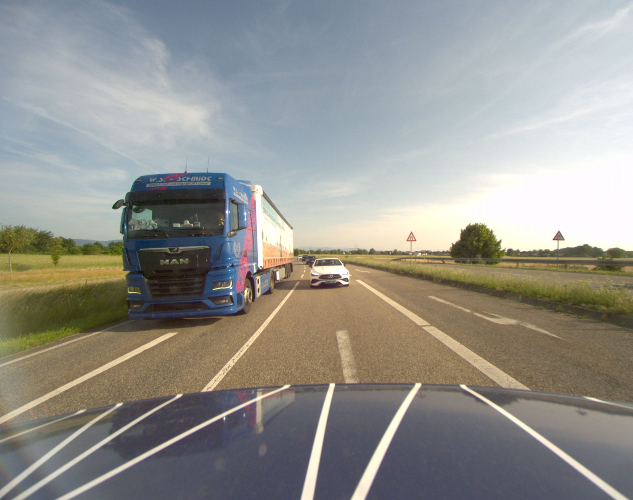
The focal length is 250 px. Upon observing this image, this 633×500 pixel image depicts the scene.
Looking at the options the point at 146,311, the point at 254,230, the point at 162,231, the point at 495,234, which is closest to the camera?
the point at 146,311

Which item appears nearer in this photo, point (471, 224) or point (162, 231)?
point (162, 231)

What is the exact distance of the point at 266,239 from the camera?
9787 mm

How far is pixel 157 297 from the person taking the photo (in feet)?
18.9

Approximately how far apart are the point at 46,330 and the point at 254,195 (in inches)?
260

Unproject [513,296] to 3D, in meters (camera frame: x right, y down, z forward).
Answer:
(6.21, 1.47, 7.57)

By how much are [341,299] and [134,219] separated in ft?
21.6

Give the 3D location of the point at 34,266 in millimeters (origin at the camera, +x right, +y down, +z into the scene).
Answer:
(-38411, 2302, 37393)

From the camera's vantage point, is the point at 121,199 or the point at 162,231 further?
the point at 162,231

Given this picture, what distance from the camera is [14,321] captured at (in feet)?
23.5

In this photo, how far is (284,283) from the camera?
618 inches

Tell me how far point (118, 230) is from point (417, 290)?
10.2 meters

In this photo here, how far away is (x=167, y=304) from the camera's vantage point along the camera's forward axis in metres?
5.70

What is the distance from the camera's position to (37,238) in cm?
2313

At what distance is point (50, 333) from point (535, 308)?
12.5 meters

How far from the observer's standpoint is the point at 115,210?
5833 millimetres

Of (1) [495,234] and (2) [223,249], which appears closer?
(2) [223,249]

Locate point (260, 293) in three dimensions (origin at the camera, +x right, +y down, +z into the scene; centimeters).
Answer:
(-186, 149, 873)

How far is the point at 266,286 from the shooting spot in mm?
9597

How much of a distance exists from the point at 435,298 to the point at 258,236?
21.7 feet

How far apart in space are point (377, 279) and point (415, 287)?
4.59 m

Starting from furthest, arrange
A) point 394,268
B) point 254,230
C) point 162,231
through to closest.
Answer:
point 394,268 → point 254,230 → point 162,231

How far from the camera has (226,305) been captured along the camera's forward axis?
5.91 m
